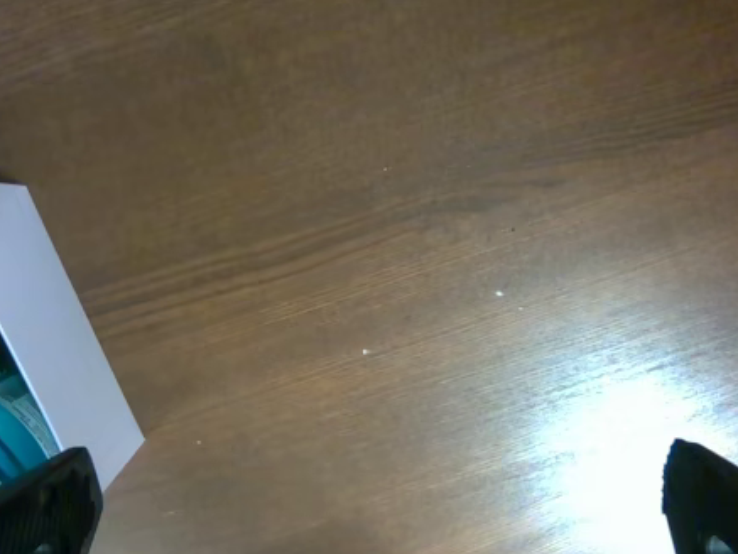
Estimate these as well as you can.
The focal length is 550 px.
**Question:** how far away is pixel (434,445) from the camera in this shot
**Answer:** Approx. 395 mm.

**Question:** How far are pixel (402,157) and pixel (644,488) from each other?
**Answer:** Approx. 304 mm.

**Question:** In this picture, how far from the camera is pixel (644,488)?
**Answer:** Approx. 410 mm.

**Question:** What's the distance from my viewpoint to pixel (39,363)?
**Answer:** Approx. 291 mm.

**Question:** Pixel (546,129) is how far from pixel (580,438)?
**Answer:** Approx. 223 mm.

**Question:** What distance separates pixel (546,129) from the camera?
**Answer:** Approx. 375 mm.

